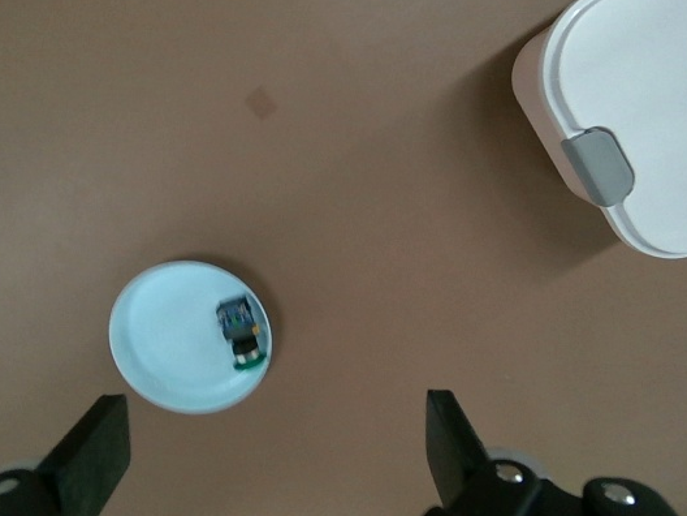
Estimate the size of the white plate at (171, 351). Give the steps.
Physical size ≈ 18.6 cm
Opposite edges: (109, 337), (271, 337)
Size in the image = 271 − 109 = 162 px
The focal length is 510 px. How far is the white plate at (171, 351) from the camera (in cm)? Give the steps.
Depth = focal length × physical size ÷ size in the image = 510 × 18.6 ÷ 162 = 58.6 cm
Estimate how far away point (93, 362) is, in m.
0.60
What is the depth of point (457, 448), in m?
0.12
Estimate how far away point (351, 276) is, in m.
0.58
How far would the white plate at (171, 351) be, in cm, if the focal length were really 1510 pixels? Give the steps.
Depth = focal length × physical size ÷ size in the image = 1510 × 18.6 ÷ 162 = 173.4 cm
